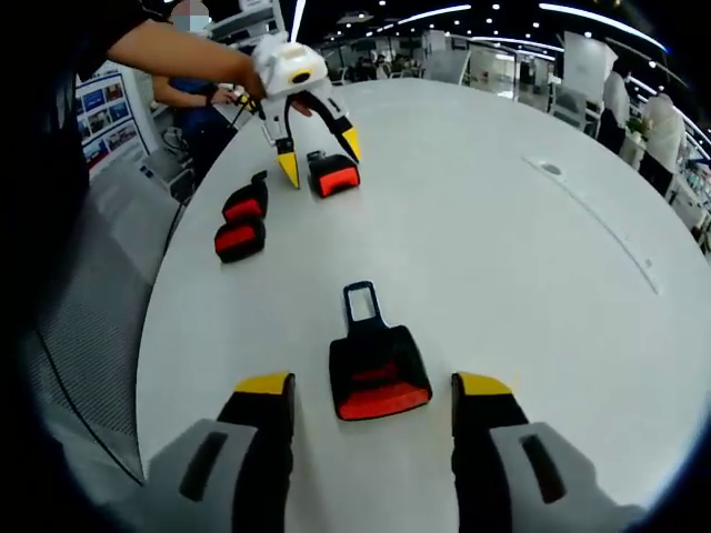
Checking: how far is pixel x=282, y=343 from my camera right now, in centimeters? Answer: Somewhere near 15.4 centimeters.
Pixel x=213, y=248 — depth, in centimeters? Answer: Its depth is about 23.8 centimeters.
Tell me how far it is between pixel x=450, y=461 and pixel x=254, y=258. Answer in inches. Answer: Around 9.1 inches.
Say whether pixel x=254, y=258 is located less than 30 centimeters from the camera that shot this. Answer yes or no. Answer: Yes.
